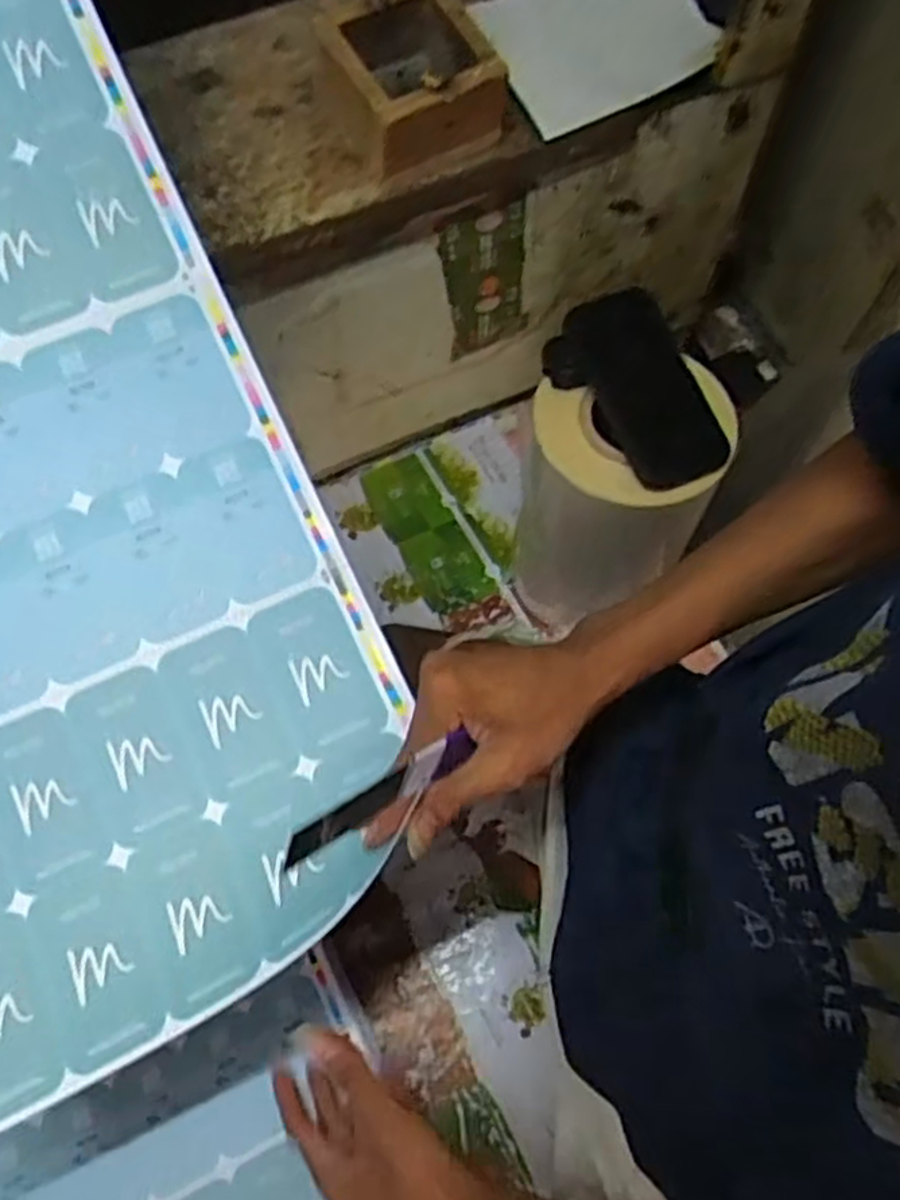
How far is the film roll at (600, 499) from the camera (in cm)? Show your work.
Endpoints: (547, 377), (549, 630)
Actual size ≈ 24.7 cm
Size in the image = √((549 - 547)² + (630 - 377)²) = 253 px
Focal length ≈ 900 px
Distance from the camera = focal length × actual size / size in the image = 900 × 24.7 / 253 = 87.9 cm
